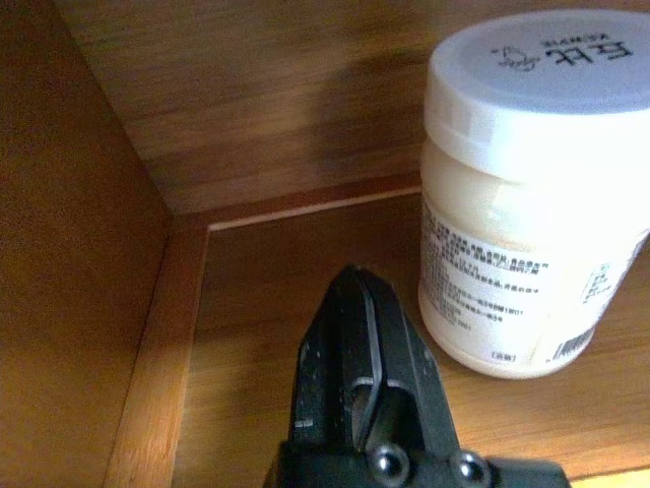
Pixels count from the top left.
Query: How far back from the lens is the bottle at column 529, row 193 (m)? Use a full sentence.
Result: Judging by eye, the bottle at column 529, row 193 is 0.087 meters from the camera.
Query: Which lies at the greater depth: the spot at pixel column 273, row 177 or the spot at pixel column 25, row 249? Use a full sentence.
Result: Checking the spot at pixel column 273, row 177 against the spot at pixel column 25, row 249, the farther from the camera turns out to be the spot at pixel column 273, row 177.
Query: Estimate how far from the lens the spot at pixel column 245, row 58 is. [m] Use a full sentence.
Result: The photo places the spot at pixel column 245, row 58 at a depth of 0.182 meters.
